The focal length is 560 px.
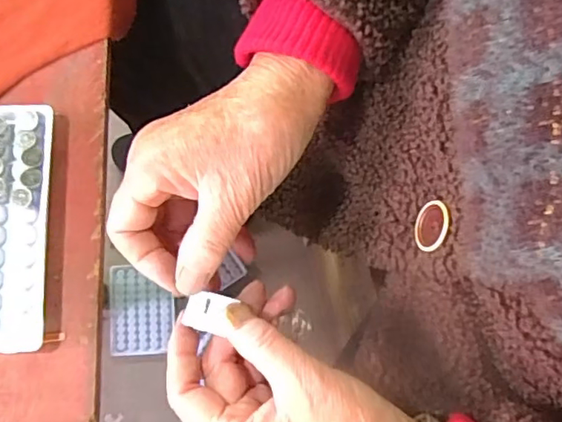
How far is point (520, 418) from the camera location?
0.817 feet

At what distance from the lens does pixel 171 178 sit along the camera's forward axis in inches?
10.32

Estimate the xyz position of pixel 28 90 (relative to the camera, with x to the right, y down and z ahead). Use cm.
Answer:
(-14.4, -6.9, 31.3)

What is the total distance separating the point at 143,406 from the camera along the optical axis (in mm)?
777

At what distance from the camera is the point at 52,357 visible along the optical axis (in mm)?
271

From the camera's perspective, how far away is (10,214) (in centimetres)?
28.4

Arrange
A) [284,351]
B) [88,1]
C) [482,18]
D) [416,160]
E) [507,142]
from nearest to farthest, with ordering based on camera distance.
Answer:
[507,142], [482,18], [284,351], [416,160], [88,1]

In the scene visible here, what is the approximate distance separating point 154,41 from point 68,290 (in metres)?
0.212

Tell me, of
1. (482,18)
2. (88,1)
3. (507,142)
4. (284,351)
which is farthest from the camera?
(88,1)

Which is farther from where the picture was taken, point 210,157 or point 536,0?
point 210,157

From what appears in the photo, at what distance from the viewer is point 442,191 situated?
26.7 cm

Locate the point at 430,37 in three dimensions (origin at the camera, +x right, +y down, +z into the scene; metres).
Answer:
(0.069, -0.081, 0.276)

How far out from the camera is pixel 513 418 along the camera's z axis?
249 millimetres

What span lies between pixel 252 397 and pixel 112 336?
1.876 ft

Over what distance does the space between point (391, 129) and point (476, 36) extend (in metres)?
0.100

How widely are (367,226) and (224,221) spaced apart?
0.283ft

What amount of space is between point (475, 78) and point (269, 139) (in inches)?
3.76

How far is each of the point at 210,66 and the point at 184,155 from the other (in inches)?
7.01

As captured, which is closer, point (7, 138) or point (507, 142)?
point (507, 142)

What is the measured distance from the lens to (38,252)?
0.281 meters

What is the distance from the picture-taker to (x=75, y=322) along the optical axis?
277 mm

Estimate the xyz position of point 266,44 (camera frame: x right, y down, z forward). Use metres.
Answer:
(-0.007, -0.077, 0.267)

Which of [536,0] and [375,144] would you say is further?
[375,144]
